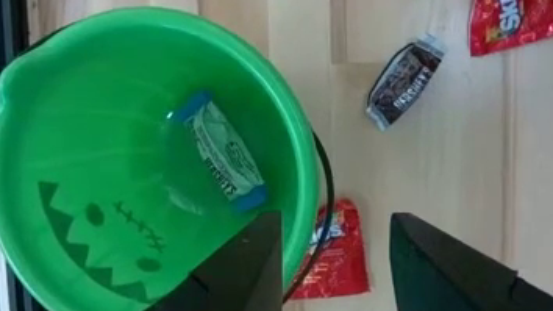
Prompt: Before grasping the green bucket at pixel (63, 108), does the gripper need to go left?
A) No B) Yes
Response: B) Yes

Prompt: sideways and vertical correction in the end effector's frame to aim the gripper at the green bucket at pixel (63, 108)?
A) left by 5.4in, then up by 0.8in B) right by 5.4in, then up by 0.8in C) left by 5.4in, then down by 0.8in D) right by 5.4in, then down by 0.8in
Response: C) left by 5.4in, then down by 0.8in

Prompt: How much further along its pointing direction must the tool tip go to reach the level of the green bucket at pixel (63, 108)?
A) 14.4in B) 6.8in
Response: B) 6.8in

